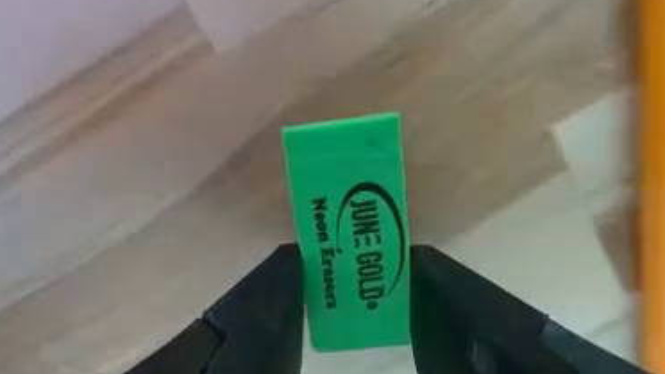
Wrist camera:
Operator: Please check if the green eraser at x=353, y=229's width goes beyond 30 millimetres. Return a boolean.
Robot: False
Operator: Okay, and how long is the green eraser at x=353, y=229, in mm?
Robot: 40 millimetres.
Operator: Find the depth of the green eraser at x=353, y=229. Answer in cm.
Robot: 9.8 centimetres.
